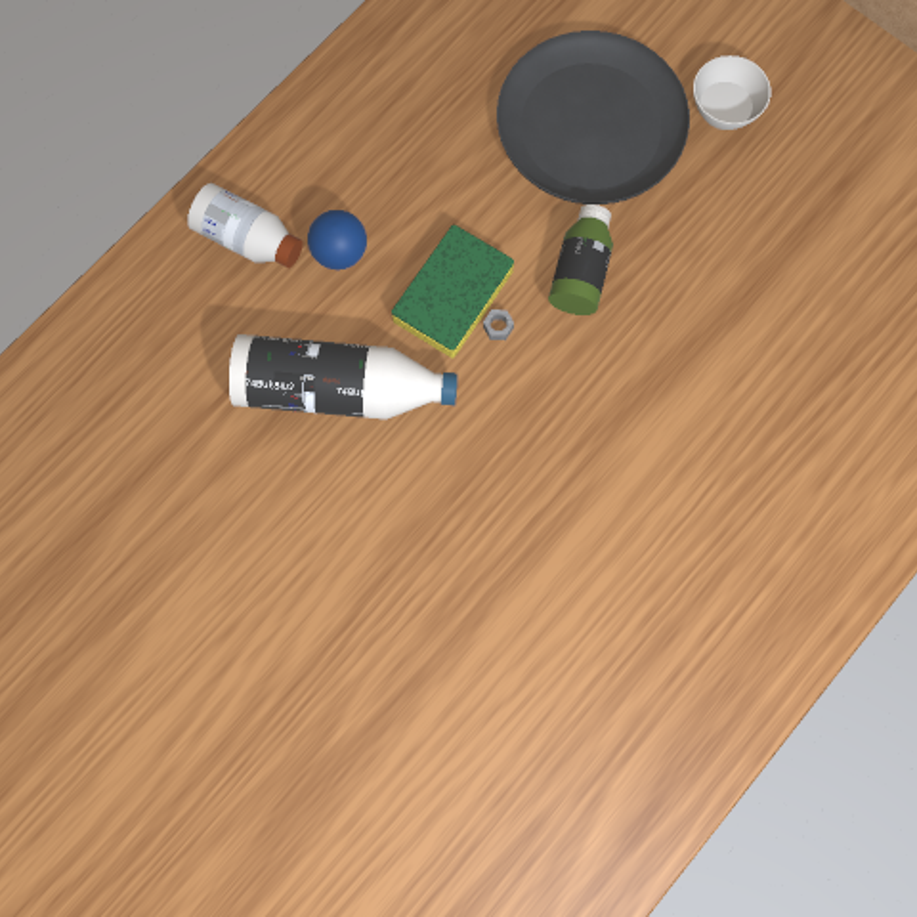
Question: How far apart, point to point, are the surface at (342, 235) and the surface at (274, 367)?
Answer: about 0.146 m

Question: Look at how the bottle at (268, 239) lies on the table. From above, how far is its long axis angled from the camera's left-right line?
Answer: about 29°

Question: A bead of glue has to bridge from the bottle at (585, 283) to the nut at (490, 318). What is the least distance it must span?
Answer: about 0.039 m

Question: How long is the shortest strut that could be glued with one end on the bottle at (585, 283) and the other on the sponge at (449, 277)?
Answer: about 0.040 m

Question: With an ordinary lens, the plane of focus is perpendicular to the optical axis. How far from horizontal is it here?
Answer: about 15°

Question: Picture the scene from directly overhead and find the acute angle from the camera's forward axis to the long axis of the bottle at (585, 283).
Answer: about 14°

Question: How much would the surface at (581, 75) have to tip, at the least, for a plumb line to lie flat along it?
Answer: about 90°

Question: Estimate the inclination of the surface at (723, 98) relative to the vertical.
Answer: about 90°

